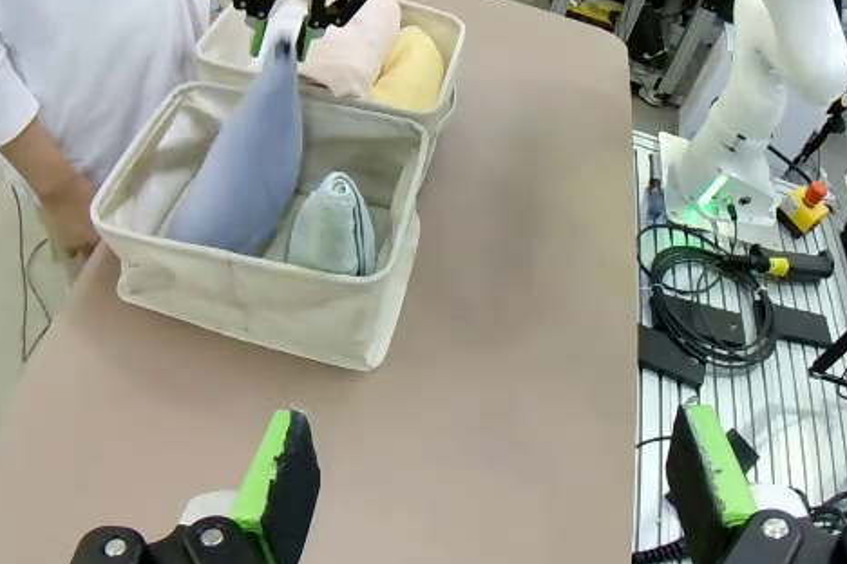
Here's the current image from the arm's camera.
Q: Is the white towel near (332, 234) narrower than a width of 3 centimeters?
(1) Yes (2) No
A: (2) No
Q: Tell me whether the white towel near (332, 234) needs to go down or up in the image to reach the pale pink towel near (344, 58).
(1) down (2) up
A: (2) up
